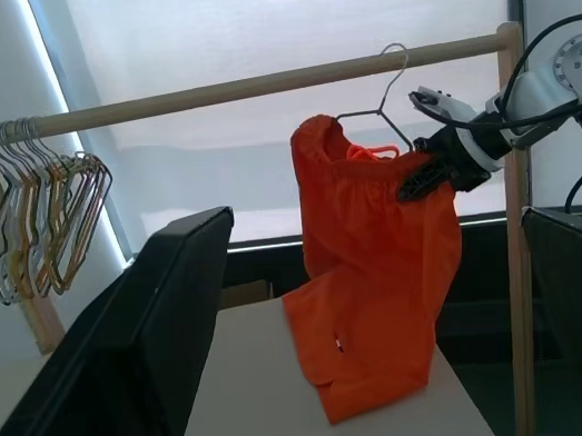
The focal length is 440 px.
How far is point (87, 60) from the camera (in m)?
1.071
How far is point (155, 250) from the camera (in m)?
0.077
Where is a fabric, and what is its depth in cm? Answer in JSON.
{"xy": [383, 257], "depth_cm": 58.4}
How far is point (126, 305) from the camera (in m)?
0.066
